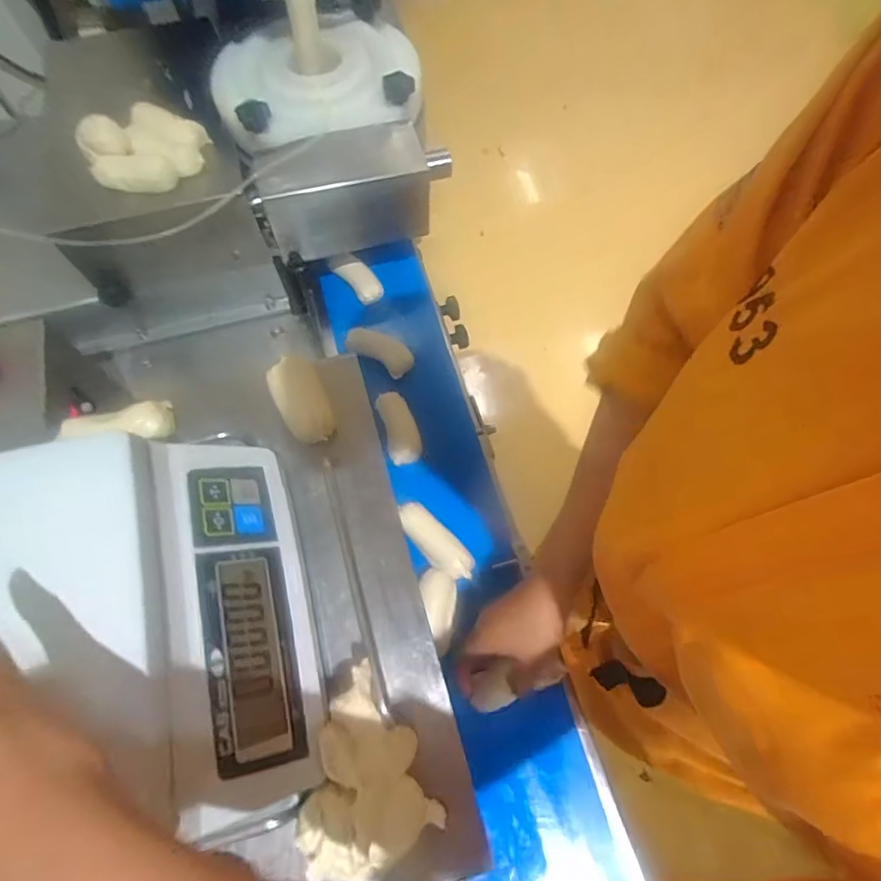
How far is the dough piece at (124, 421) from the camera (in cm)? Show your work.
Edges: (62, 422), (176, 422)
Real span ≈ 9.6 cm
Apparent span = 176 − 62 = 114 px
Focal length ≈ 520 px
Distance from the camera = focal length × real span / apparent span = 520 × 9.6 / 114 = 43.8 cm
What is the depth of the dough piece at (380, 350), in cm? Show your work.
Edges: (349, 331), (411, 369)
Real span ≈ 9.8 cm
Apparent span = √((411 − 349)² + (369 − 331)²) = 73 px
Distance from the camera = focal length × real span / apparent span = 520 × 9.8 / 73 = 69.8 cm
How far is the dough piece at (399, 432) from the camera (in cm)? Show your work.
Edges: (389, 391), (409, 464)
Real span ≈ 9.6 cm
Apparent span = √((409 − 389)² + (464 − 391)²) = 76 px
Distance from the camera = focal length × real span / apparent span = 520 × 9.6 / 76 = 65.7 cm
